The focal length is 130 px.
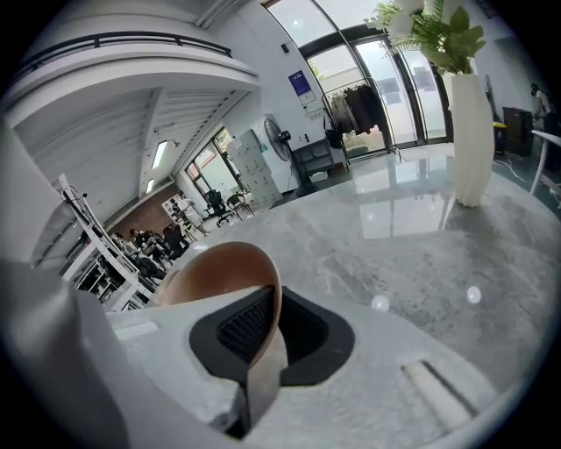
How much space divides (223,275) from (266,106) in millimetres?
3372

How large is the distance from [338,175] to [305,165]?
30.30 inches

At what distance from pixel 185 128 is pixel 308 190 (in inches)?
136.44

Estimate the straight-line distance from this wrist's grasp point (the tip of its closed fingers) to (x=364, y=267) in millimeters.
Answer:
145

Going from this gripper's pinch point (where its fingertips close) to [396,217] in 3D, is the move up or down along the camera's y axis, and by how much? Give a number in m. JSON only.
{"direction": "up", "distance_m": 0.061}

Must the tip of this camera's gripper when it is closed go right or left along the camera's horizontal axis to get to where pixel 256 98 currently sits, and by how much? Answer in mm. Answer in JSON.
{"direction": "left", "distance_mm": 451}

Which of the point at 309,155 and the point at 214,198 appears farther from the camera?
the point at 214,198

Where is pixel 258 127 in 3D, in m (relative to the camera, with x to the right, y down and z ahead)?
(-0.405, -1.992, 2.467)

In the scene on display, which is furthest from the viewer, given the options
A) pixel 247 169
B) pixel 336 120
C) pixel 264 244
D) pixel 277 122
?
pixel 247 169

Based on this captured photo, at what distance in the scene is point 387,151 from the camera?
2181 millimetres

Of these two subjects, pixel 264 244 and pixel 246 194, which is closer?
pixel 264 244

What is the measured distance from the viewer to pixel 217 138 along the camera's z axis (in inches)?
142.74

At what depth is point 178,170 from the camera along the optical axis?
4.591 m

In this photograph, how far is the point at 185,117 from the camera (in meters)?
2.165

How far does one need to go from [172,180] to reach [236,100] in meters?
4.593

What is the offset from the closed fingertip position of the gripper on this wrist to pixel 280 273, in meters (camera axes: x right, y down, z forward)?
(0.014, 0.042, 0.125)

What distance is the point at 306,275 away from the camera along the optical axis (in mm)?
203

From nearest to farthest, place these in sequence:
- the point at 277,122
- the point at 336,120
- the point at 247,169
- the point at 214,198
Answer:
the point at 336,120, the point at 277,122, the point at 247,169, the point at 214,198

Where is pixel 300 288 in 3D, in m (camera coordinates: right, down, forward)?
(0.035, 0.104, 0.189)

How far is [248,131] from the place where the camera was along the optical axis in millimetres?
2484

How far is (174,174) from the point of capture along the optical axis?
4.752 m

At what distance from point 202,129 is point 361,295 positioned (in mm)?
4724

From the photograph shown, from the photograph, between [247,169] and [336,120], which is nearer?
[336,120]

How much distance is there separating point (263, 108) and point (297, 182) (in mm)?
1852

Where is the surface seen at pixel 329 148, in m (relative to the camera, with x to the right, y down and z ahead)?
(1.030, -1.438, 2.340)

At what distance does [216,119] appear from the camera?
2833 mm

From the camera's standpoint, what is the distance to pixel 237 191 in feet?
15.062
